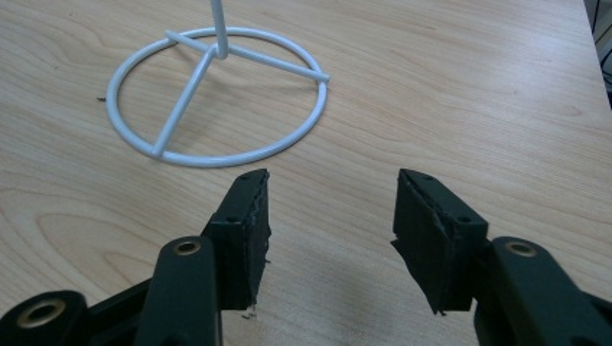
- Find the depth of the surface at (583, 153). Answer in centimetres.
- about 19.2 centimetres
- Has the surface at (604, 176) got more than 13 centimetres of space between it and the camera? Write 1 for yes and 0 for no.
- 1
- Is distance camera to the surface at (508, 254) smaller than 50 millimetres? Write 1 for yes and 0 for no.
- 0
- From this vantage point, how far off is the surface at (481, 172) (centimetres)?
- about 17.6 centimetres
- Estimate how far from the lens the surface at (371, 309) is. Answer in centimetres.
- about 12.7 centimetres
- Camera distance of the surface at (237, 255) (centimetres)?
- about 7.1 centimetres
